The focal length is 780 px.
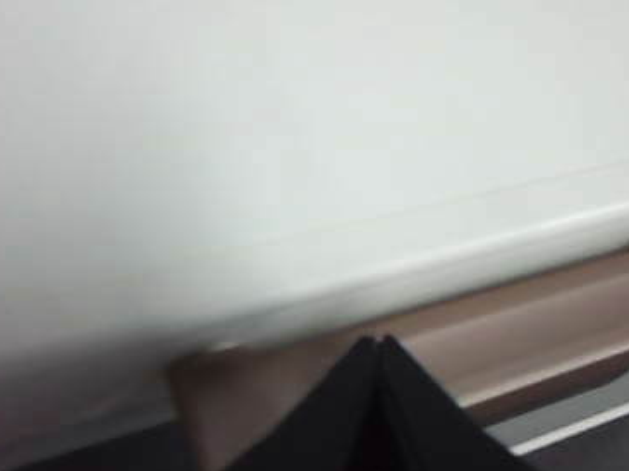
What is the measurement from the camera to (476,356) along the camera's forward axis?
16.1cm

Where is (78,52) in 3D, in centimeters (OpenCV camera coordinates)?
(-5.3, -4.2, 18.1)

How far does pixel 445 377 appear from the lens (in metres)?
0.157

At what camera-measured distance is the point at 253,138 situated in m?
0.172

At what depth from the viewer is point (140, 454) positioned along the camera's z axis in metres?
0.182

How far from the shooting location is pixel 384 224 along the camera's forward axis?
16.2 cm

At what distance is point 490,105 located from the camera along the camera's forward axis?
190 mm

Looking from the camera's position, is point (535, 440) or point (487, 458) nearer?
point (487, 458)

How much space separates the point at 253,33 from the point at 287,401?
9.3cm

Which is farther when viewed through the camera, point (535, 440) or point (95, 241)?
point (535, 440)

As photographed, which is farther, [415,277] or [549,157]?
[549,157]

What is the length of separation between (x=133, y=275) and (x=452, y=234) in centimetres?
6.5

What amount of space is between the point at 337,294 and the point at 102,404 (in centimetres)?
5.0

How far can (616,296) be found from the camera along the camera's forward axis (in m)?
0.175

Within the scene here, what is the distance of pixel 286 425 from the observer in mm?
100

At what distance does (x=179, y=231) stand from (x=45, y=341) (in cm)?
3.1

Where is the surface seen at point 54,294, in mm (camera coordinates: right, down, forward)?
(-46, 10, 142)

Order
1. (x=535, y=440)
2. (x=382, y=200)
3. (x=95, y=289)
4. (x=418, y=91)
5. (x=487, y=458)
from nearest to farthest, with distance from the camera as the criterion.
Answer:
(x=487, y=458)
(x=95, y=289)
(x=382, y=200)
(x=418, y=91)
(x=535, y=440)

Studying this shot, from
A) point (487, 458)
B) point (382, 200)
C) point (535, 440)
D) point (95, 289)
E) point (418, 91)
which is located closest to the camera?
point (487, 458)

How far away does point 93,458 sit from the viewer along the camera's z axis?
6.99 inches

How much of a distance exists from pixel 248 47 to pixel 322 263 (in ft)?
0.214

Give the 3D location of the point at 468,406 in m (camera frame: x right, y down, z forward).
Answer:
(0.031, 0.034, 0.155)
